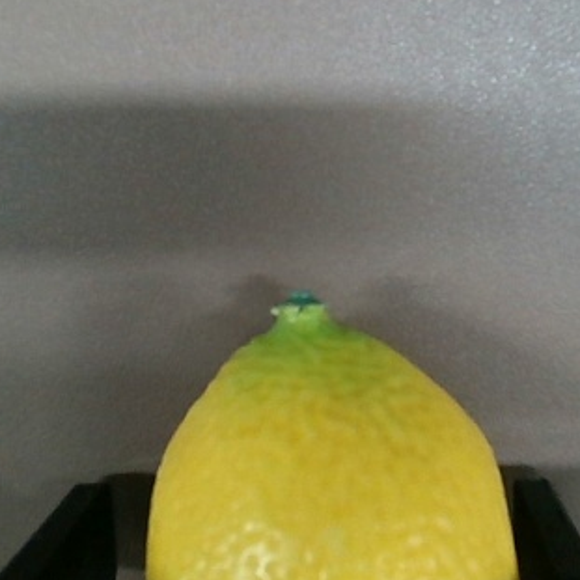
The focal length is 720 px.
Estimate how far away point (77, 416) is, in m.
0.144
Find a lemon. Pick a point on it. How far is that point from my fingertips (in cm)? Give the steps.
Where the fingertips would meet: at (315, 495), depth ≈ 16.4 cm
Lemon: at (331, 528), depth ≈ 9.6 cm
Ahead = object depth - fingertip depth = 9.6 - 16.4 = -6.8 cm
Right of the fingertips ≈ 0.7 cm
Down from the fingertips ≈ -2.0 cm
Total distance = √(ahead² + right² + down²) = √((-6.8)² + 0.7² + (-2.0)²) = 7.1 cm
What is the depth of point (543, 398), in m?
0.145
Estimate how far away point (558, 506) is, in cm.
13.5
